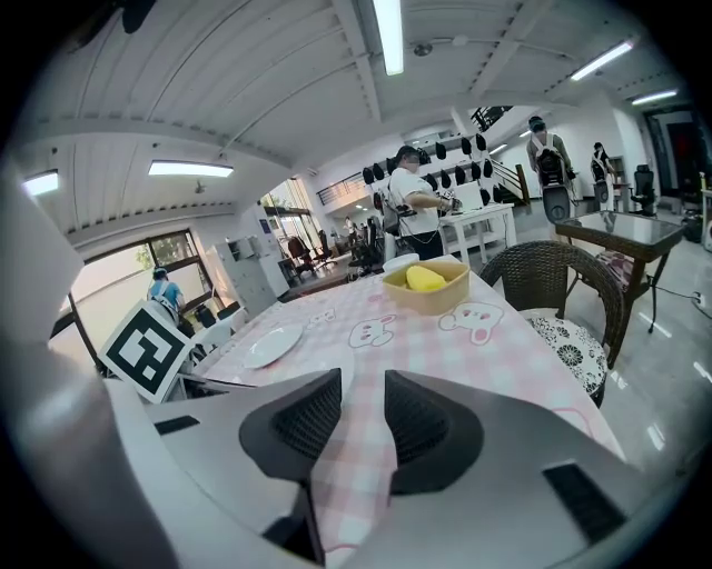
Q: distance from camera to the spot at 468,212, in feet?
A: 4.1
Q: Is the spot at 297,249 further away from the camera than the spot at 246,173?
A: Yep
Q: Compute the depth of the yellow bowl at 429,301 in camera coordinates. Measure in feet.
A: 0.8
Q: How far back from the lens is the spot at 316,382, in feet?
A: 0.3
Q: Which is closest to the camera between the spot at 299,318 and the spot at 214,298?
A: spot at 299,318
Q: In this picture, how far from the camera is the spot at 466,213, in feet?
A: 4.2
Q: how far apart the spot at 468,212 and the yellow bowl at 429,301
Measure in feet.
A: 4.9
